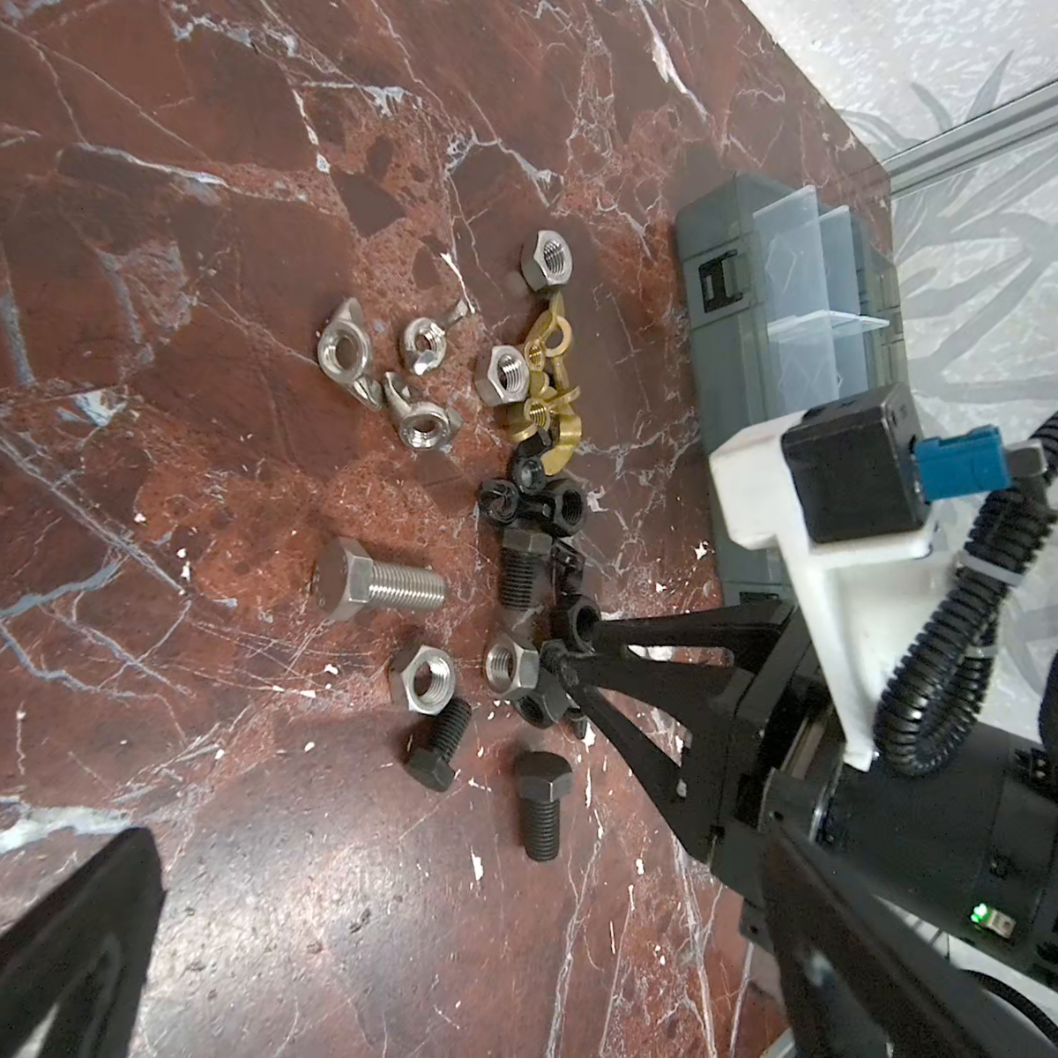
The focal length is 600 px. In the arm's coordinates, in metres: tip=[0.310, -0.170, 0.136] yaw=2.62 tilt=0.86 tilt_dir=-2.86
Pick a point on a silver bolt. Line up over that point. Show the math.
Silver bolt: at (355, 582)
Where the gripper would land: (211, 730)
Gap right in the image ≈ 0.037 m
Gap up in the image ≈ 0.044 m
Image right, in the arm's axes = (cos(yaw), sin(yaw)) = (cos(2.62), sin(2.62)) = (-0.867, 0.498)
Image up, in the arm's axes = (-sin(yaw), cos(yaw)) = (-0.498, -0.867)
Move = gap right × image right + gap up × image up = 0.037 × (-0.867, 0.498) + 0.044 × (-0.498, -0.867) = (-0.054, -0.020) m
Target = tip + move = (0.310, -0.170) + (-0.054, -0.020) = (0.256, -0.190) m
Length of the move = √((-0.054)² + (-0.020)²) = 0.058 m
Lined up already (within 0.02 m)? 0.058 ≥ 0.02, so no
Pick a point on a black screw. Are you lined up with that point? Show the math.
Black screw: at (431, 758)
Where the gripper would land: (211, 730)
Gap right in the image ≈ 0.075 m
Gap up in the image ≈ -0.017 m
Image right, in the arm's axes = (cos(yaw), sin(yaw)) = (cos(2.62), sin(2.62)) = (-0.867, 0.498)
Image up, in the arm's axes = (-sin(yaw), cos(yaw)) = (-0.498, -0.867)
Move = gap right × image right + gap up × image up = 0.075 × (-0.867, 0.498) + (-0.017) × (-0.498, -0.867) = (-0.057, 0.052) m
Target = tip + move = (0.310, -0.170) + (-0.057, 0.052) = (0.253, -0.118) m
Length of the move = √((-0.057)² + 0.052²) = 0.077 m
Lined up (within 0.02 m)? 0.077 ≥ 0.02, so no
